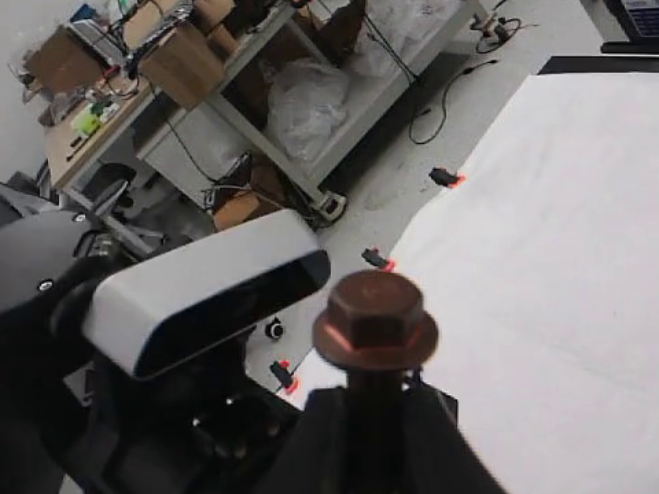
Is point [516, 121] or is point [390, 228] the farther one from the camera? point [390, 228]
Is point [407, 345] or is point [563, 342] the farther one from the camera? point [563, 342]
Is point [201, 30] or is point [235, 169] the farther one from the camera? point [235, 169]
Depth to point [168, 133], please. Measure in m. about 2.93 metres
